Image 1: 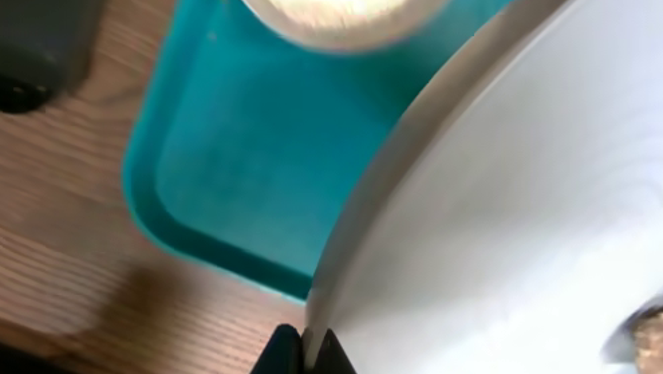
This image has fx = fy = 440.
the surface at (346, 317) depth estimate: 9.3 centimeters
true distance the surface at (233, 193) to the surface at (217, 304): 7.9 centimeters
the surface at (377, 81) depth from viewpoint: 25.6 centimeters
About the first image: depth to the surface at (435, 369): 11.9 centimeters
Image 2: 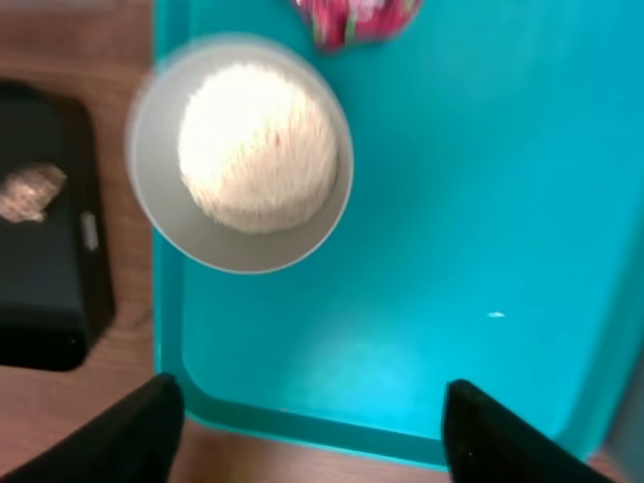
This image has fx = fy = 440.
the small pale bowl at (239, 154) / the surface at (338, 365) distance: 15.6 centimeters
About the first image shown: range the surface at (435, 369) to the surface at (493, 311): 2.2 centimeters
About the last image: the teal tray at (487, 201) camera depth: 25.5 centimeters
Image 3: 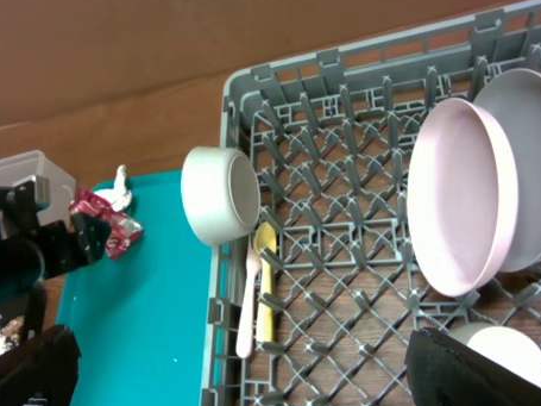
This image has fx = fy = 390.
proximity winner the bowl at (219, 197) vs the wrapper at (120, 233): the bowl
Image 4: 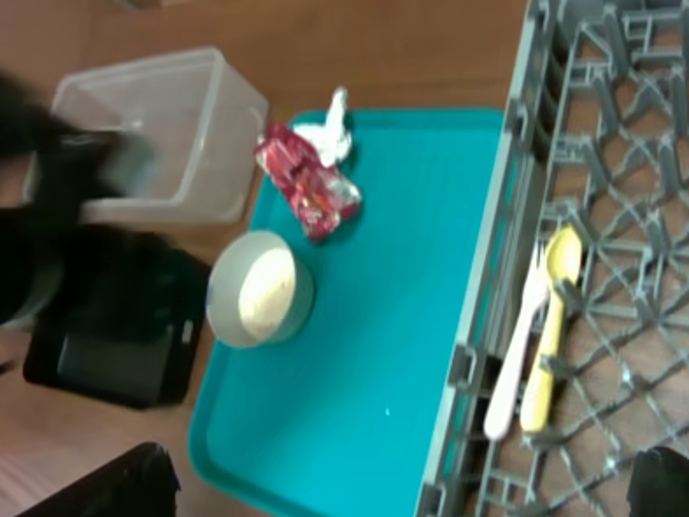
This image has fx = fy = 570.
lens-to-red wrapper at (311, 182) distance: 58.1 centimeters
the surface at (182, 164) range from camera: 77.7 centimeters
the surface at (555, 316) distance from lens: 41.9 centimeters
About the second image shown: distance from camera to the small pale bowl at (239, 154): 25.4 centimeters
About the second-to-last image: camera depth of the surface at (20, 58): 70.4 centimeters
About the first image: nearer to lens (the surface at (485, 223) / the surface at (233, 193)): the surface at (485, 223)
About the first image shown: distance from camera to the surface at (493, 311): 12.0 centimeters
